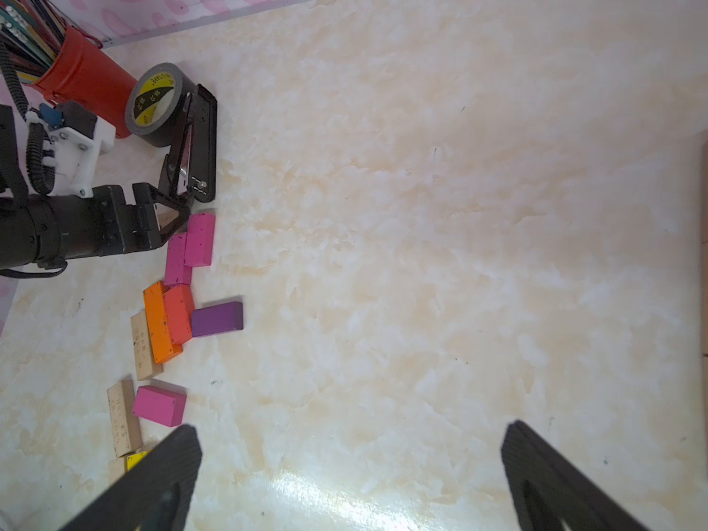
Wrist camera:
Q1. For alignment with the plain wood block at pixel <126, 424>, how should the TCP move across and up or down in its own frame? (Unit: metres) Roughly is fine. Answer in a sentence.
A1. The alignment correction needed for the plain wood block at pixel <126, 424> in the end effector's frame is 0.25m left and 0.23m down.

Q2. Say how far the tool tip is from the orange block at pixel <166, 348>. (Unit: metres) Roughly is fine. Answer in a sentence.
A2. From the end effector fingertips to the orange block at pixel <166, 348> it is 0.34m.

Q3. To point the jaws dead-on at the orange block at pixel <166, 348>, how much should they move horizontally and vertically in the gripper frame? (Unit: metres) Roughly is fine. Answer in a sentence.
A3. In gripper coordinates, pointing the fingers straight at the orange block at pixel <166, 348> calls for a shift of 0.21m left and 0.16m down.

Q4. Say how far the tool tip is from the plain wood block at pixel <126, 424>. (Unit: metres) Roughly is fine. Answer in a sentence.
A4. From the end effector fingertips to the plain wood block at pixel <126, 424> it is 0.38m.

